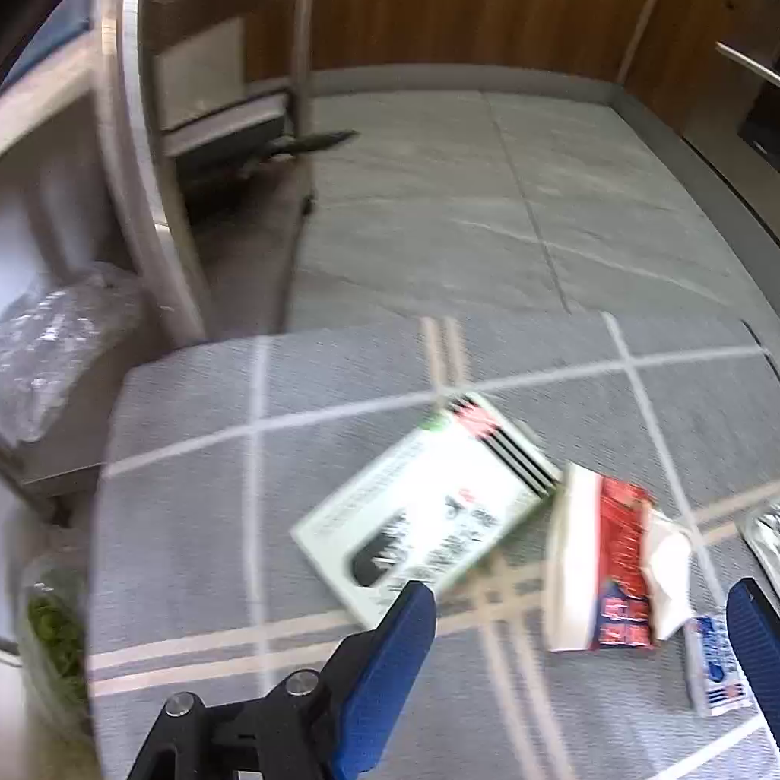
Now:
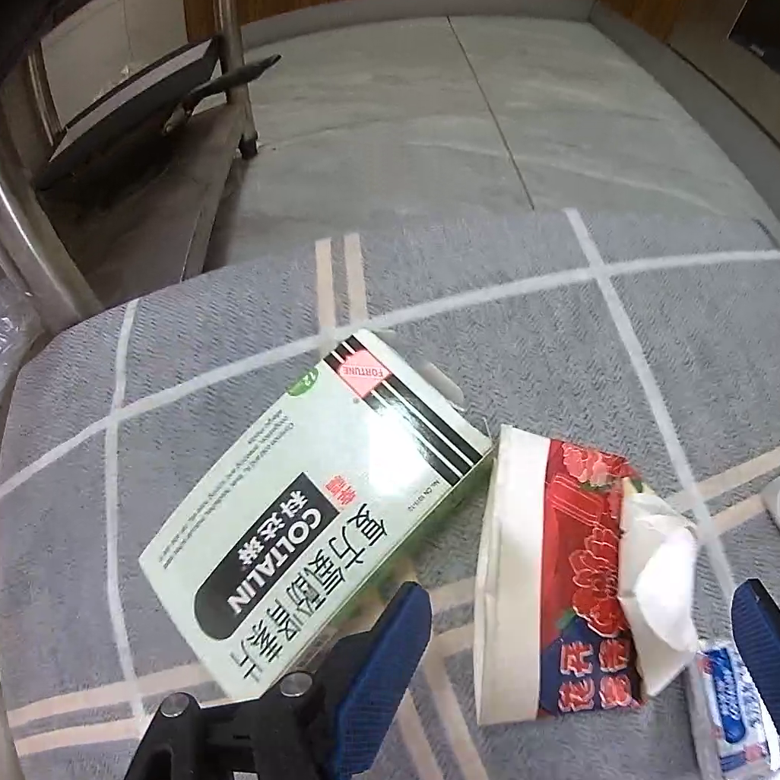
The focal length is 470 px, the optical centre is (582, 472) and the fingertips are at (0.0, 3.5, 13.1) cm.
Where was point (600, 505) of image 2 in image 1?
[630, 517]
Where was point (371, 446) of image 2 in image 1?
[483, 469]
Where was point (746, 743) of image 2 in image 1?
[726, 683]
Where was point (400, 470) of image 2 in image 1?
[503, 486]
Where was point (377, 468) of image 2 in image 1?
[487, 483]
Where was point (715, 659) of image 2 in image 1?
[702, 623]
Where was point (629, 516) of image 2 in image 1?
[649, 525]
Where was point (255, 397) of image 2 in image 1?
[383, 428]
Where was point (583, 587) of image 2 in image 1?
[619, 565]
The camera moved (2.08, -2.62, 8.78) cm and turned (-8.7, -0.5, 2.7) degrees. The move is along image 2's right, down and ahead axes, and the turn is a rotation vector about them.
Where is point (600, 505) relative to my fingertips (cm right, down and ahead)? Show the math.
In image 1: (630, 517)
Lens distortion: small
Without the rotation = (630, 517) rotated by (8.7, 0.5, -2.7) degrees = (634, 443)
Parallax in y = 443 - 505 = -62 px
Pixels from centre = 443 - 472 = -29 px
Depth = (focal length × move down - pixels from centre × move ahead) / parallax = (470 × (-2.62) - (-29) × 8.78) / (-62) = (-1231.4 - (-254.62)) / (-62) = -976.78 / (-62) = 15.8 cm
Right of the camera = (x - centre x) × depth / focal length = (600 - 582) × 15.8 / 470 = 0.6 cm
Down from the camera = (y - centre y) × depth / focal length = (505 - 472) × 15.8 / 470 = 1.1 cm
From the fingertips = (right, down, depth) - fingertips = (0.6, 1.1, 15.8) - (0.0, 3.5, 13.1) = (0.6, -2.4, 2.7) cm
Is that point where the fingertips would close? no
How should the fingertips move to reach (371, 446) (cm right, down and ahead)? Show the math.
In image 1: (483, 469)
Lens distortion: too large to triangulate
Depth ≈ 14.3 cm
Right of the camera ≈ -6.9 cm
Down from the camera ≈ -0.9 cm
From the fingertips = (right, down, depth) - fingertips = (-6.9, -0.9, 14.3) - (0.0, 3.5, 13.1) = (-6.9, -4.4, 1.2) cm
Is that point where the fingertips would close? no
